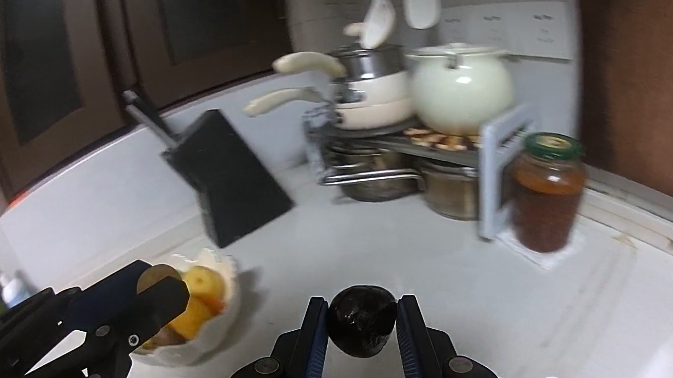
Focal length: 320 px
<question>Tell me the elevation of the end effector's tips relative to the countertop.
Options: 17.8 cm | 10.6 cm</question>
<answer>17.8 cm</answer>
